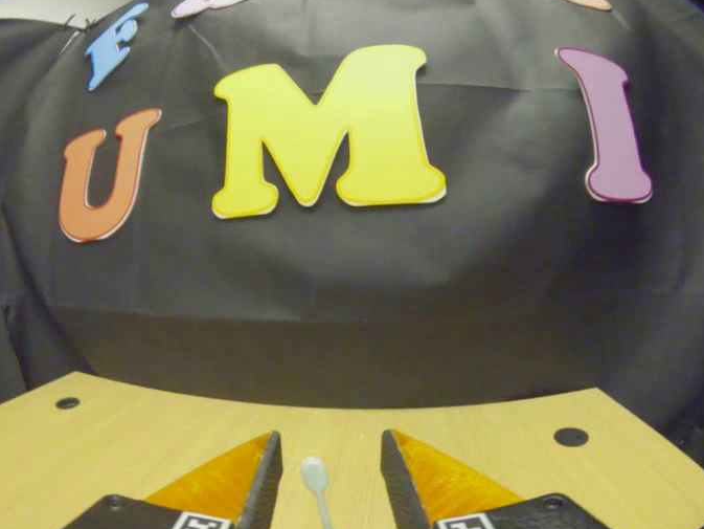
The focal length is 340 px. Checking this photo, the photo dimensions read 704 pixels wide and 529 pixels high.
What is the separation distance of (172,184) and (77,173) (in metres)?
0.321

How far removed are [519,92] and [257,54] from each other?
447mm

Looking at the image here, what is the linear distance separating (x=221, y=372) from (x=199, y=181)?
35.8 centimetres

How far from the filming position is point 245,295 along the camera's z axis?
476 millimetres

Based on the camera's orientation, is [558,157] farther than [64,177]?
No

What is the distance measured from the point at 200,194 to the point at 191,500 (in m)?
0.511

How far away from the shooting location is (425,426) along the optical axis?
429 millimetres

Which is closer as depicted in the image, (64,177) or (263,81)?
(263,81)

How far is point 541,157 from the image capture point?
39.5 cm

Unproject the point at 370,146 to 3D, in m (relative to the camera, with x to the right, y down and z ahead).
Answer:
(0.028, -0.192, 0.452)

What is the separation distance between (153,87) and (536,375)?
3.130 feet

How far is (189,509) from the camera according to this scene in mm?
62

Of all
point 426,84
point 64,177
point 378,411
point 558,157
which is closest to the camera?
point 558,157

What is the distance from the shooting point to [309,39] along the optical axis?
467mm

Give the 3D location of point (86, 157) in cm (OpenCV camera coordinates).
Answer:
(-58.8, -29.2, 53.5)

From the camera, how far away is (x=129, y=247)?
19.91 inches

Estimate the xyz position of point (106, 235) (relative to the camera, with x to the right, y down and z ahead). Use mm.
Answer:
(-470, -76, 515)

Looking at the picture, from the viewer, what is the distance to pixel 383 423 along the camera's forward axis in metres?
0.449

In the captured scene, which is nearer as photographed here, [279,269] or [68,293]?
[279,269]

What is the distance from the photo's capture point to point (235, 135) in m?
0.482

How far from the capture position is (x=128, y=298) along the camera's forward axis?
503mm

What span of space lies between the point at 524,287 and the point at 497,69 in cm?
38.8

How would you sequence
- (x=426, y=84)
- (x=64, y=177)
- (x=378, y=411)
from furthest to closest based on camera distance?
(x=64, y=177), (x=378, y=411), (x=426, y=84)
